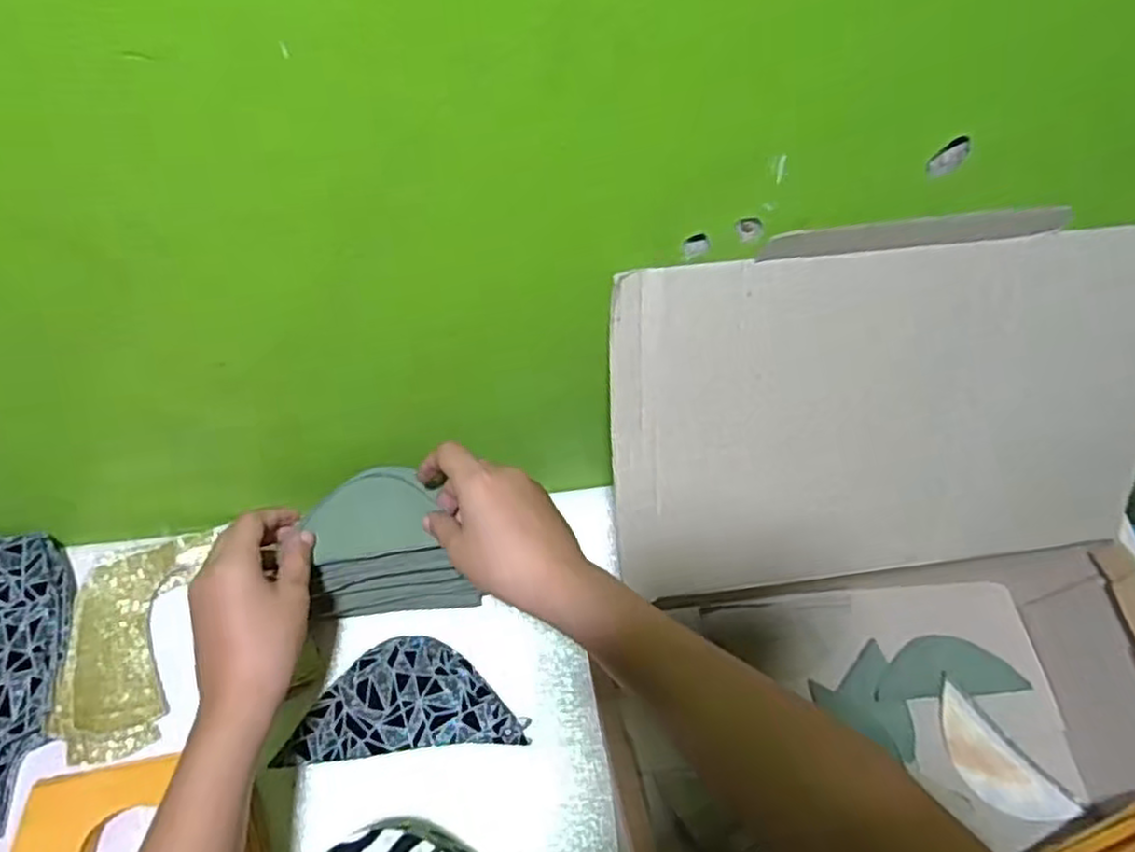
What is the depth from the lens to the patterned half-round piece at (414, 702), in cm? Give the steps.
Opposite edges: (270, 763), (529, 737)
True span parallel to the image plane ≈ 17.6 cm
Apparent span = sqrt((529 - 270)^2 + (763 - 737)^2) = 260 px
Focal length ≈ 740 px
Distance from the camera = focal length * true span / apparent span = 740 * 17.6 / 260 = 50.1 cm
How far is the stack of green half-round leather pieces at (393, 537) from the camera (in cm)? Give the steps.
Opposite edges: (312, 594), (480, 594)
True span parallel to the image plane ≈ 11.4 cm
Apparent span = 480 - 312 = 168 px
Distance from the camera = focal length * true span / apparent span = 740 * 11.4 / 168 = 50.2 cm
